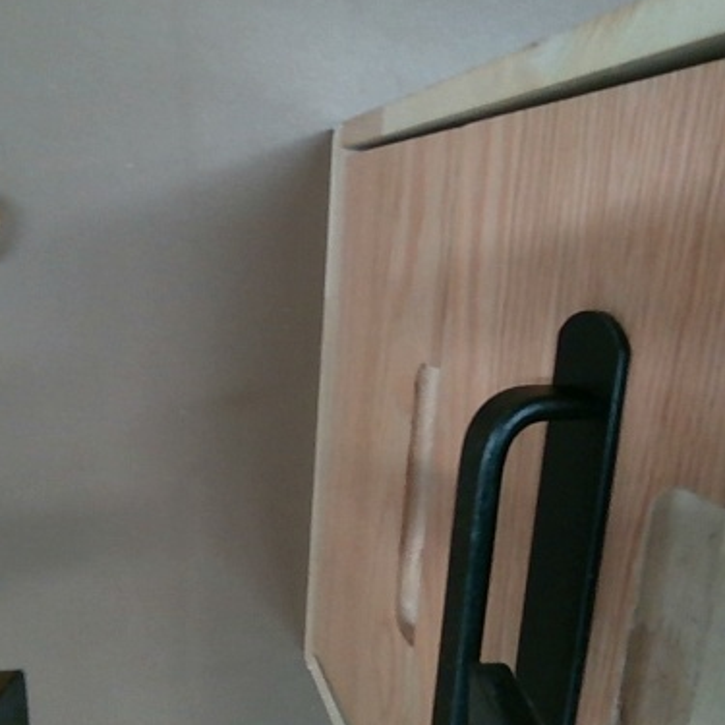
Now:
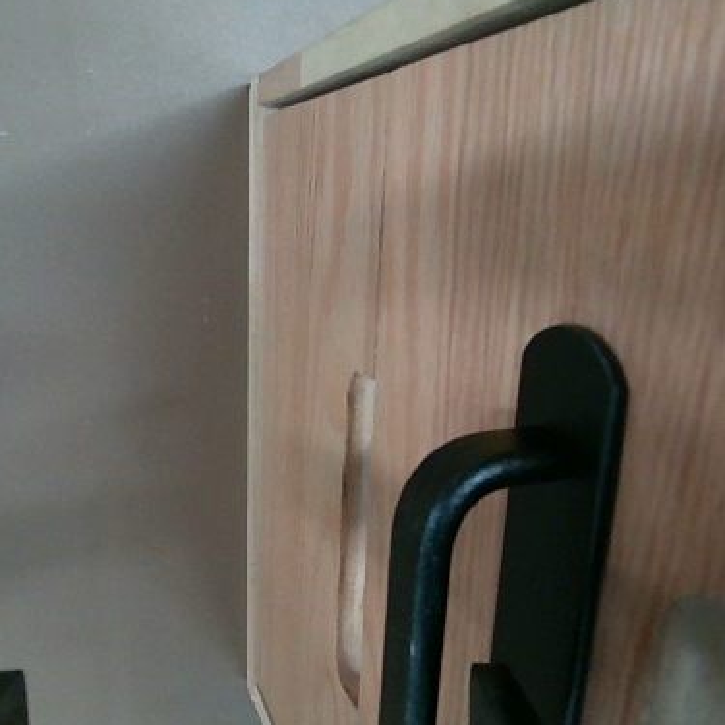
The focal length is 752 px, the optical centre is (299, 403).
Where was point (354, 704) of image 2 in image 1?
[410, 644]
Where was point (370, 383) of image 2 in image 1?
[435, 371]
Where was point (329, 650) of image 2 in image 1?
[388, 602]
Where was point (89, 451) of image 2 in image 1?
[182, 436]
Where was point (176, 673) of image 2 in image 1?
[243, 640]
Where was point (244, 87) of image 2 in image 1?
[328, 132]
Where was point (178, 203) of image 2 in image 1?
[269, 227]
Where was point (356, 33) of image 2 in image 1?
[434, 95]
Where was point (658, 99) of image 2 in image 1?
[653, 156]
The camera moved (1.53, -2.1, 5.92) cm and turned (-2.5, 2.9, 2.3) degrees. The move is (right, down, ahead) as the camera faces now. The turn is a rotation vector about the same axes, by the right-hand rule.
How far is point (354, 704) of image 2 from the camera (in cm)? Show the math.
Match in image 1: (410, 644)
Lens distortion: small
Without the rotation = (410, 644) rotated by (2.5, -2.9, -2.3) degrees = (379, 603)
Parallax in y = 603 - 704 = -101 px
Pixels from centre = 603 - 403 = 200 px
Depth = (focal length * move down - pixels from centre * move ahead) / parallax = (752 * (-2.1) - 200 * 5.92) / (-101) = (-1579.2 - 1184) / (-101) = -2763.2 / (-101) = 27.4 cm
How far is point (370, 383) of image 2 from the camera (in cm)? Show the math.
Match in image 1: (435, 371)
Lens distortion: small
Without the rotation = (435, 371) rotated by (2.5, -2.9, -2.3) degrees = (394, 334)
Parallax in y = 334 - 383 = -49 px
Pixels from centre = 334 - 403 = -69 px
Depth = (focal length * move down - pixels from centre * move ahead) / parallax = (752 * (-2.1) - (-69) * 5.92) / (-49) = (-1579.2 - (-408.48)) / (-49) = -1170.72 / (-49) = 23.9 cm
